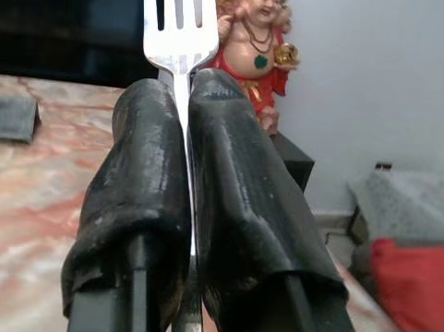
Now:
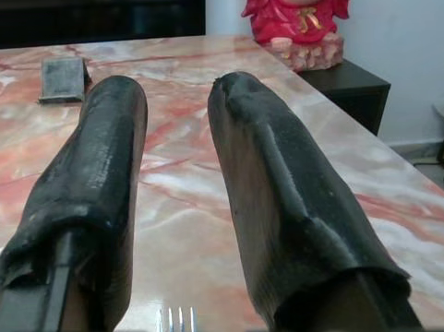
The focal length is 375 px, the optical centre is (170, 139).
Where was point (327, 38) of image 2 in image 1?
[265, 110]
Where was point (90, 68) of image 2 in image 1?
[40, 109]
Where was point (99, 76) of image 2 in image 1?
[49, 118]
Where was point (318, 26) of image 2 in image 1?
[259, 98]
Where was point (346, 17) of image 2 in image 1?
[283, 94]
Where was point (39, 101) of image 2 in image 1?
out of view
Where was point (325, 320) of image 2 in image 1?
on the gripper
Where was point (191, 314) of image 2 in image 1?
out of view
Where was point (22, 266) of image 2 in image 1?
on the gripper
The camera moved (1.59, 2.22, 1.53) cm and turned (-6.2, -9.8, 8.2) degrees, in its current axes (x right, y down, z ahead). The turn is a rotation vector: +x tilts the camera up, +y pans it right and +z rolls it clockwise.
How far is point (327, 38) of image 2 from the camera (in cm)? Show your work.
Same point in image 1: (265, 110)
Lens distortion: small
Corrected for the turn = (265, 110) rotated by (6.2, 9.8, -8.2) degrees = (331, 46)
Shift in y = 46 - 38 = 8 px, too small to triangulate
Depth: about 97.6 cm
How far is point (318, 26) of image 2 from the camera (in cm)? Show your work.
Same point in image 1: (259, 98)
Lens distortion: small
Corrected for the turn = (259, 98) rotated by (6.2, 9.8, -8.2) degrees = (322, 35)
Shift in y = 35 - 26 = 9 px, too small to triangulate
Depth: about 97.2 cm
